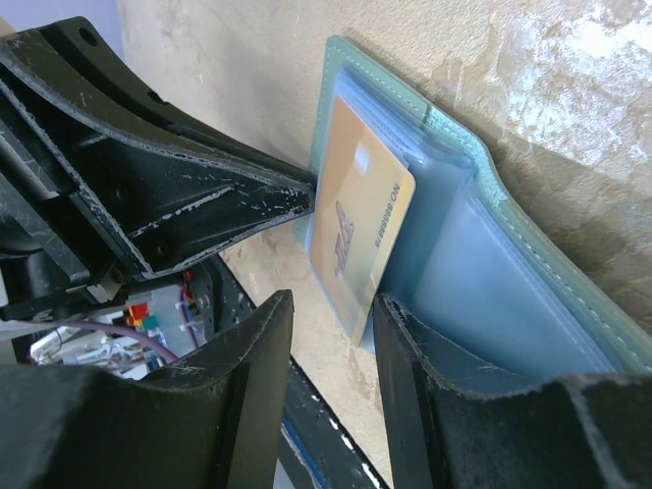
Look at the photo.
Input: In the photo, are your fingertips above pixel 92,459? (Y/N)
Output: Y
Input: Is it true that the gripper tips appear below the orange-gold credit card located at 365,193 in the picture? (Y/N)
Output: Y
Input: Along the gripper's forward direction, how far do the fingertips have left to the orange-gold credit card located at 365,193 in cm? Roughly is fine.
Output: 2 cm
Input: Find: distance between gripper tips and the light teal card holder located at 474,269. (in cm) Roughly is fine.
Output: 6 cm
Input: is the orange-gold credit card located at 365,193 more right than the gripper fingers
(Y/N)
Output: Y
